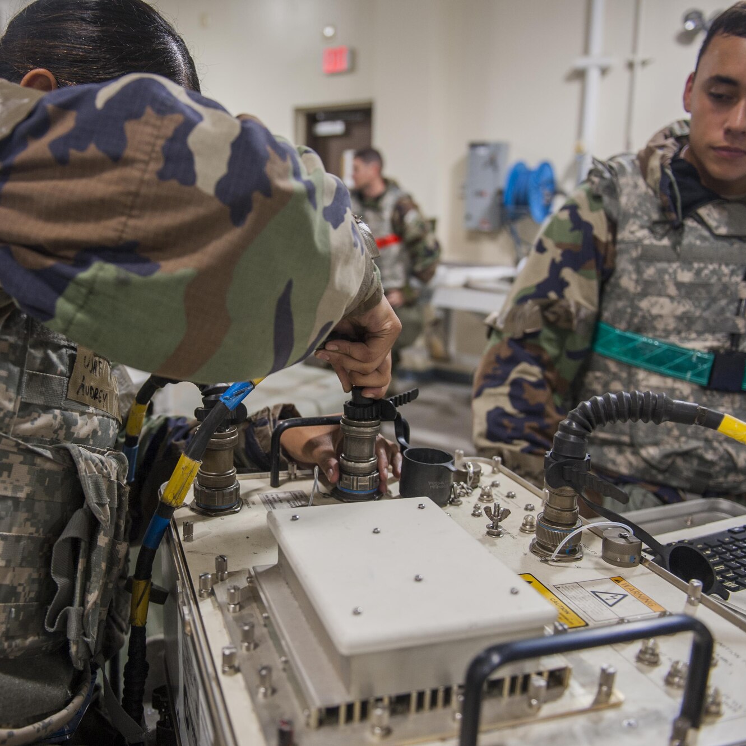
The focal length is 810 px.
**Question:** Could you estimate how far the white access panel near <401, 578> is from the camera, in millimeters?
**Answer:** 613mm

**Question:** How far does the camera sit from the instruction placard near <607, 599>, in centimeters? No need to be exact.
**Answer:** 70cm

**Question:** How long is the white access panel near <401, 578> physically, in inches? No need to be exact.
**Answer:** 9in

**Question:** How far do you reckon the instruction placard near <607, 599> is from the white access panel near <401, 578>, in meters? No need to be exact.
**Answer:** 0.22m

